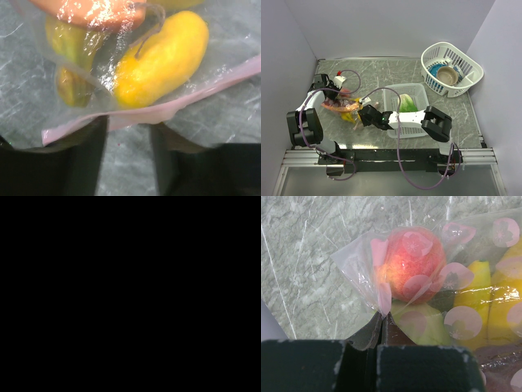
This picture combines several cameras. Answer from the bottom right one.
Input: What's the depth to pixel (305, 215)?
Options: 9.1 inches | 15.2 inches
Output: 9.1 inches
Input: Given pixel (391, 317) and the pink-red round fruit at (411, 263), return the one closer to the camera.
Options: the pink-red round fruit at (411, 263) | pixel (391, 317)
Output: pixel (391, 317)
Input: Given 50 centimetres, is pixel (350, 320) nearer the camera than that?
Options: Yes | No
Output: Yes
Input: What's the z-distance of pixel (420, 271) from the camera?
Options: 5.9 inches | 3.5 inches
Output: 5.9 inches
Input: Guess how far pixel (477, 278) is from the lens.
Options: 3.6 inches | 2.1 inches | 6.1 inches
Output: 6.1 inches
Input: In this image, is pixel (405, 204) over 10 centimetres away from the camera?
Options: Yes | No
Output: Yes
